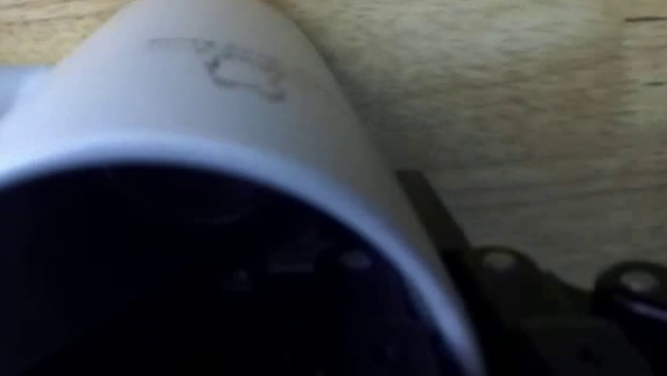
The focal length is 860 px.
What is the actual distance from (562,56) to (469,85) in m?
0.027

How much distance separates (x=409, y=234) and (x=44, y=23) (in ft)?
0.465

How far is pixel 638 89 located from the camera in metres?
0.256

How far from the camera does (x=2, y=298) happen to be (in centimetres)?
14.9

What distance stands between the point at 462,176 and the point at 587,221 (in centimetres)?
4.2

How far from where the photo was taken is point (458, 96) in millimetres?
245

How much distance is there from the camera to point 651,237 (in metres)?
0.273

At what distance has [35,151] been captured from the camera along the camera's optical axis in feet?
0.291

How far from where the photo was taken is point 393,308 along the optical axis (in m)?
0.112

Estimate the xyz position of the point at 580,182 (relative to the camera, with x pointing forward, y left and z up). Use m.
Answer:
(0.262, -0.071, 0.002)

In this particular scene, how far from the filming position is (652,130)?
26.1 centimetres

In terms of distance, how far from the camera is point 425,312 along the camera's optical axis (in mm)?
111

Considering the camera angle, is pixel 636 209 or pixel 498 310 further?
pixel 636 209

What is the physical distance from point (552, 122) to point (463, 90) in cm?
2.9

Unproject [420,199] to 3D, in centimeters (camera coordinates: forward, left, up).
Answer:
(15.8, -1.5, -0.2)

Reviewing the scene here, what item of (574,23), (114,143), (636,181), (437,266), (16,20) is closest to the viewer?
(114,143)

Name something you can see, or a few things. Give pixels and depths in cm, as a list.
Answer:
- mug (198, 86): 10.9 cm

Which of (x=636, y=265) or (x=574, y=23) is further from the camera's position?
(x=574, y=23)
